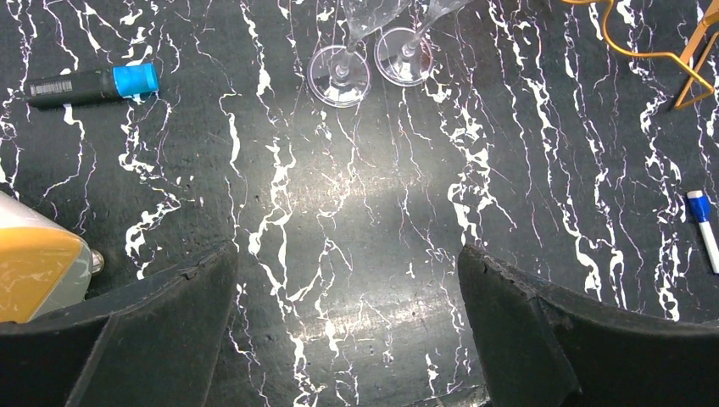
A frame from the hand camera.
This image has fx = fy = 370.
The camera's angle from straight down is 14 deg.
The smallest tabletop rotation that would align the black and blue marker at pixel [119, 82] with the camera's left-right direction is 13 deg.
